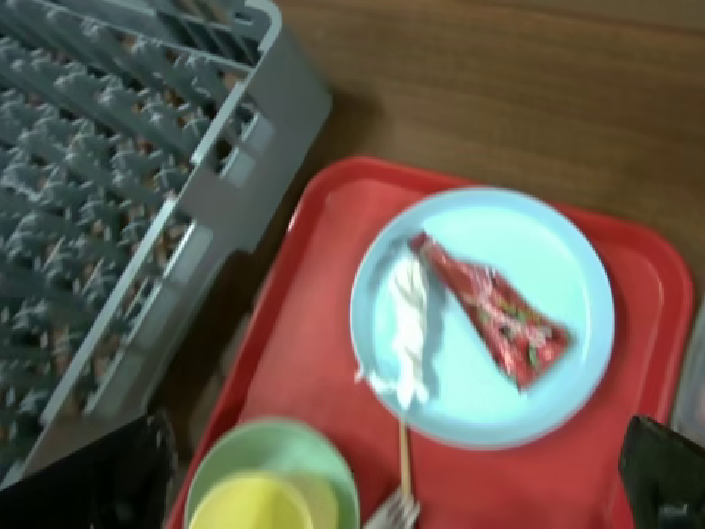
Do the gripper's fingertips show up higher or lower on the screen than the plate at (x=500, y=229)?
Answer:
lower
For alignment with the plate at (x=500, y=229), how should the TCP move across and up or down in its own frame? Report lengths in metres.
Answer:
0.077 to the right, then 0.057 down
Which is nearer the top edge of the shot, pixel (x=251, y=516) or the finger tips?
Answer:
the finger tips
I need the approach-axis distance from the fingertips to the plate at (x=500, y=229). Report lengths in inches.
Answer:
10.7
